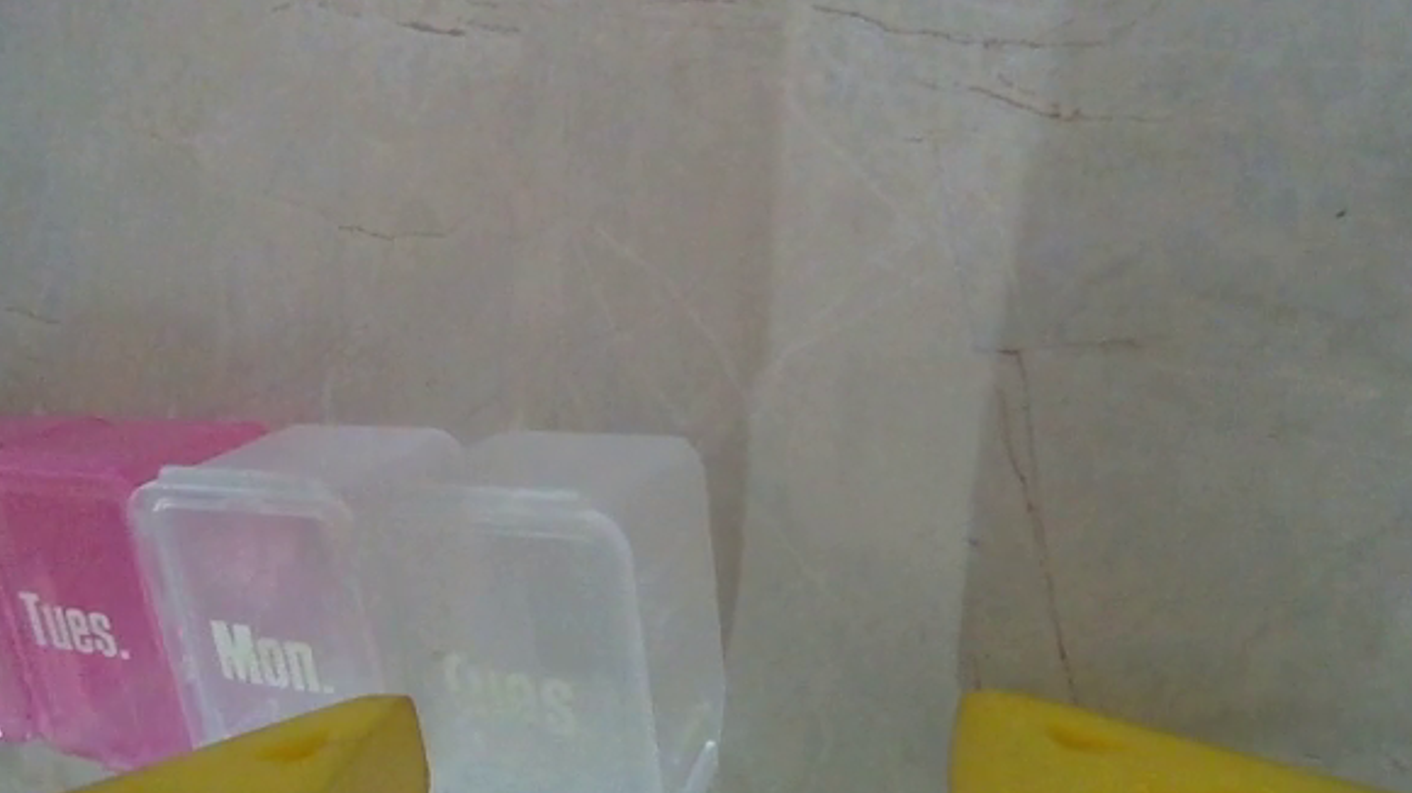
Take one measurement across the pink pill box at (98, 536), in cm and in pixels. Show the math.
True size ≈ 3.9 cm
Edge pixels: (49, 741), (126, 422)
Size in the image = sqrt((126 - 49)^2 + (741 - 422)^2) = 328 px
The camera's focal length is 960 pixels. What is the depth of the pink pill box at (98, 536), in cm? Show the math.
Distance from the camera = focal length * true size / size in the image = 960 * 3.9 / 328 = 11.4 cm
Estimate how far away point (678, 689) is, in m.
0.094
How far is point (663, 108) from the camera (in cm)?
10.9
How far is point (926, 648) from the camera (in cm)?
9.8
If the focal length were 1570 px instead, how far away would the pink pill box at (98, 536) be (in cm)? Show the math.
Distance from the camera = focal length * true size / size in the image = 1570 * 3.9 / 328 = 18.7 cm
